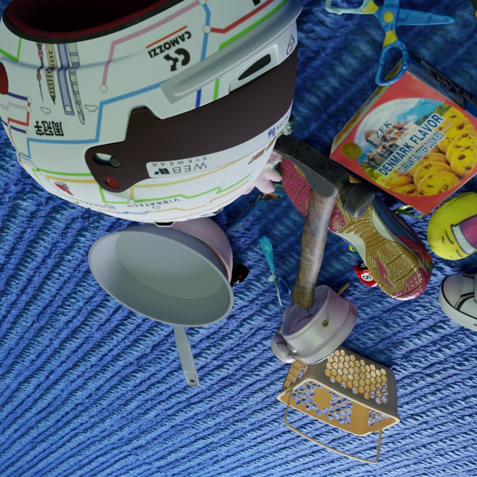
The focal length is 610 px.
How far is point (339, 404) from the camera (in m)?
0.968
